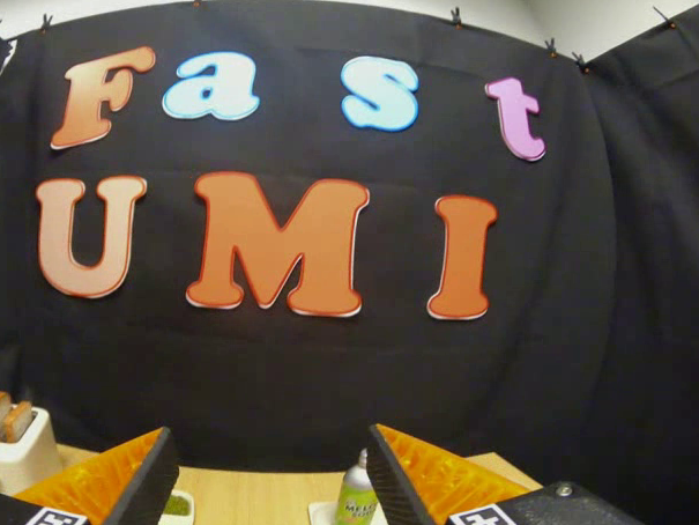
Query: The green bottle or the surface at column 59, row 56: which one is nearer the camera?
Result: The green bottle.
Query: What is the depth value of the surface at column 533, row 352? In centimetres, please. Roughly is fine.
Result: 83 centimeters.
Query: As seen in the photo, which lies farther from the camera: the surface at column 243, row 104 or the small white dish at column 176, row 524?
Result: The surface at column 243, row 104.
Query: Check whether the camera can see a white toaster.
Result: Yes.
